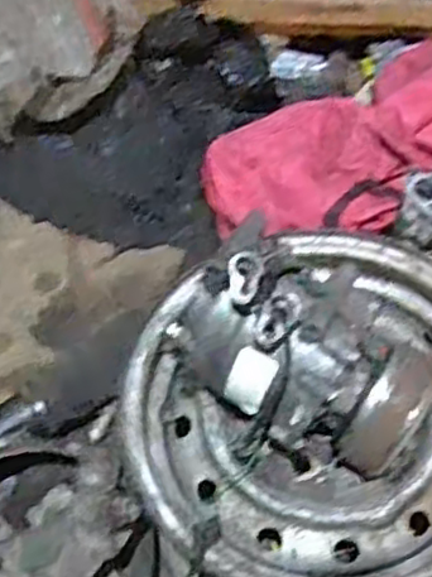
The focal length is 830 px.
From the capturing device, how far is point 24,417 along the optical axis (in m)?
0.774

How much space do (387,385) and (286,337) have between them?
91 millimetres

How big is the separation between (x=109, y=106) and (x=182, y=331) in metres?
0.462

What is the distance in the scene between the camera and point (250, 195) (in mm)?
871

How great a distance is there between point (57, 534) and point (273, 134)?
49.4 centimetres

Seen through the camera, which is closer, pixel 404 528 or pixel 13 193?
pixel 404 528

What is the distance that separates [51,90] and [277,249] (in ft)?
1.451

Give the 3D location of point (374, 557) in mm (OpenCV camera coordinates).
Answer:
(129, 218, 645)

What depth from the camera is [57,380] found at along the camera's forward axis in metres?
0.793

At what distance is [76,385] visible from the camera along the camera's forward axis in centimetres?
79.3

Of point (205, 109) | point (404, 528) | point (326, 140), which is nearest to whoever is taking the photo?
point (404, 528)

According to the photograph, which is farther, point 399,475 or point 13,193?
point 13,193

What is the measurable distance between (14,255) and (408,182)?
1.462 feet

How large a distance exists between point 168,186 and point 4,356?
0.904 feet

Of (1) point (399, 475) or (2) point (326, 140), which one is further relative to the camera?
(2) point (326, 140)

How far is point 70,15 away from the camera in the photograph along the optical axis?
102.3cm

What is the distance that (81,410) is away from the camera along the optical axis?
79.1 cm

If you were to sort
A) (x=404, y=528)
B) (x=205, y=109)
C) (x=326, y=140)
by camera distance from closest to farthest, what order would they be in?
(x=404, y=528) < (x=326, y=140) < (x=205, y=109)

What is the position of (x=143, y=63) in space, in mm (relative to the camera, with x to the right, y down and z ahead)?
(-82, -254, 1002)

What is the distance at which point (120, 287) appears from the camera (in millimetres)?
930

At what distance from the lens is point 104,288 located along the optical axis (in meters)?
0.934

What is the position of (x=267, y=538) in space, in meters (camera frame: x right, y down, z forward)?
(0.042, 0.205, 0.659)

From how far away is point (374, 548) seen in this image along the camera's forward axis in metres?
0.644
